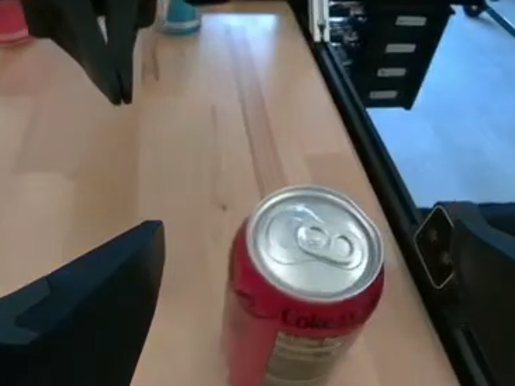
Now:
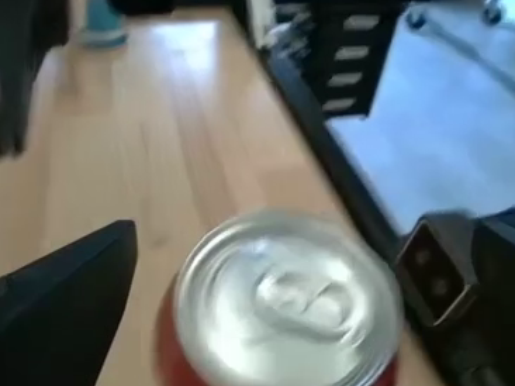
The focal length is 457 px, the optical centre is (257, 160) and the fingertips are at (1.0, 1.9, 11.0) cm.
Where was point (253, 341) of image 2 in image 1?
[292, 261]
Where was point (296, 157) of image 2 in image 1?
[338, 144]
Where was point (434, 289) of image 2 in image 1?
[441, 259]
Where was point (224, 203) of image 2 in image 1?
[278, 177]
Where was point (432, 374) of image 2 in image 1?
[429, 324]
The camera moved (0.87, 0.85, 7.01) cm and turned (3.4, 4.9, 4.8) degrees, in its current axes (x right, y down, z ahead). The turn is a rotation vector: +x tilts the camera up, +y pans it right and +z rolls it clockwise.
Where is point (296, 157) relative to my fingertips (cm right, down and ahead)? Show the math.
Same point in image 1: (338, 144)
Lens distortion: small
Without the rotation = (338, 144) rotated by (-3.4, -4.9, -4.8) degrees = (298, 166)
Parallax in y = 166 - 157 = 9 px, too small to triangulate
Estimated depth: about 35.1 cm
Right of the camera = (x - centre x) * depth / focal length = (296 - 257) * 35.1 / 457 = 3.0 cm
Down from the camera = (y - centre y) * depth / focal length = (157 - 160) * 35.1 / 457 = -0.2 cm
Offset = (right, down, depth) - fingertips = (3.0, -0.2, 35.1) - (1.0, 1.9, 11.0) = (2.0, -2.1, 24.1) cm
Between the fingers? no
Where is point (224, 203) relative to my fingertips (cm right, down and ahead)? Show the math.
Same point in image 1: (278, 177)
Lens distortion: small
Without the rotation = (278, 177) rotated by (-3.4, -4.9, -4.8) degrees = (241, 204)
Parallax in x = 241 - 224 = 17 px
Pixels from centre = 241 - 257 = -16 px
Depth = (focal length * move right - pixels from centre * move ahead) / parallax = (457 * 0.87 - (-16) * 7.01) / 17 = (397.59 - (-112.16)) / 17 = 509.75 / 17 = 30.0 cm
Right of the camera = (x - centre x) * depth / focal length = (224 - 257) * 30.0 / 457 = -2.2 cm
Down from the camera = (y - centre y) * depth / focal length = (203 - 160) * 30.0 / 457 = 2.8 cm
Offset = (right, down, depth) - fingertips = (-2.2, 2.8, 30.0) - (1.0, 1.9, 11.0) = (-3.2, 0.9, 19.0) cm
Between the fingers? no
